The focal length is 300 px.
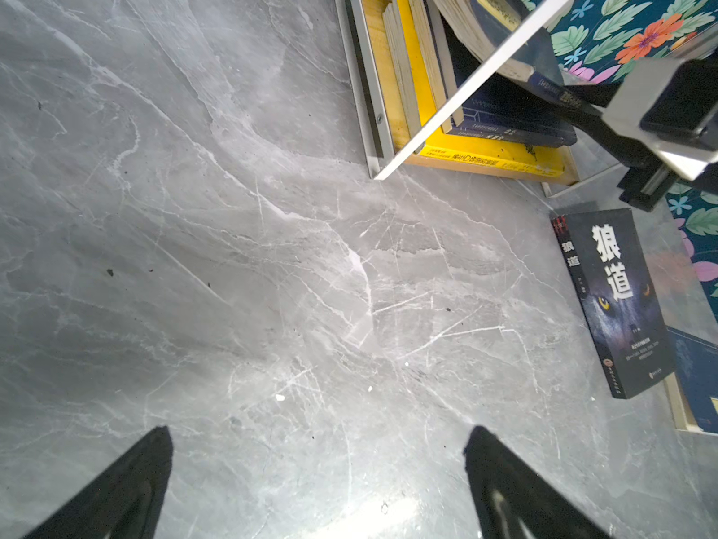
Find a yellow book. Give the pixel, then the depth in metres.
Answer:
(489, 156), 0.299 metres

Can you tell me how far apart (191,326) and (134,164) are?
0.351 feet

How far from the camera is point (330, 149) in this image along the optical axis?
10.57 inches

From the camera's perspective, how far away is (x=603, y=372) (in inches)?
15.62

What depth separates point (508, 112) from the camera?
0.290 meters

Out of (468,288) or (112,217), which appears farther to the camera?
(468,288)

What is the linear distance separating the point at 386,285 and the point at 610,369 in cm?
31.2

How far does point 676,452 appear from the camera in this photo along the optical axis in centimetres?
42.9

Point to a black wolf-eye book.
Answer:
(616, 299)

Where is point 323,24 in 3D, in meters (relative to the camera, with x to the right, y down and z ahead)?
(-0.038, -0.233, 0.307)

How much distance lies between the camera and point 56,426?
0.428ft

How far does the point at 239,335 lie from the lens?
0.618ft

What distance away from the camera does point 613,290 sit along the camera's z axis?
428 mm

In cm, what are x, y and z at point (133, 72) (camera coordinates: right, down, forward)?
(-16.0, -13.0, 19.5)

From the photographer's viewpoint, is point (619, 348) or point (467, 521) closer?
point (467, 521)

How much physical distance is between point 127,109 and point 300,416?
226 millimetres

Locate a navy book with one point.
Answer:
(713, 396)

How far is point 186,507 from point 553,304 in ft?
1.311

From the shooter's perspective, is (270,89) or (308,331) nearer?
(308,331)

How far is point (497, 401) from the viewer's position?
0.294 meters
